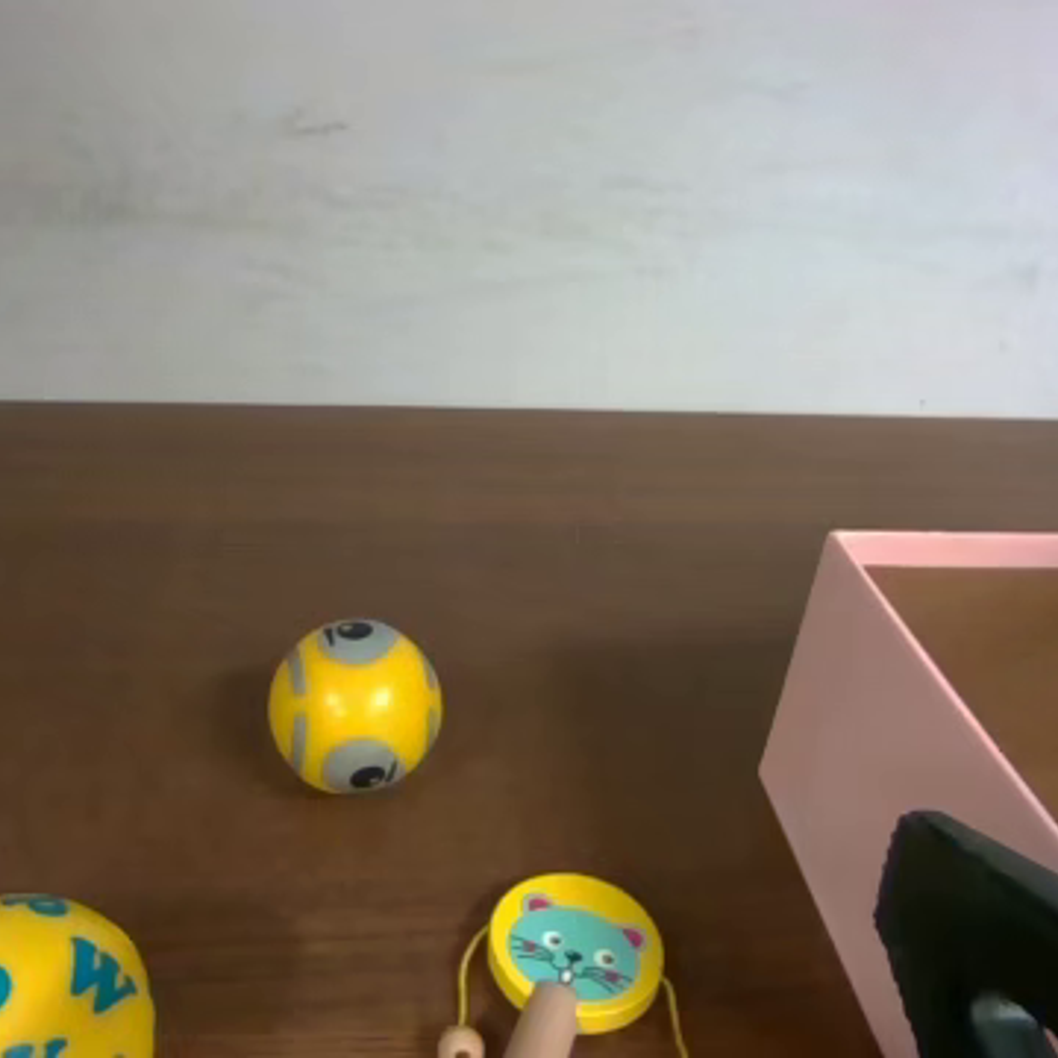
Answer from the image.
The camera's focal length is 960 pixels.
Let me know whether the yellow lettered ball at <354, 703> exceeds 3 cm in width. Yes
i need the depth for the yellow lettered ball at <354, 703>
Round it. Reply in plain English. 30 cm, roughly.
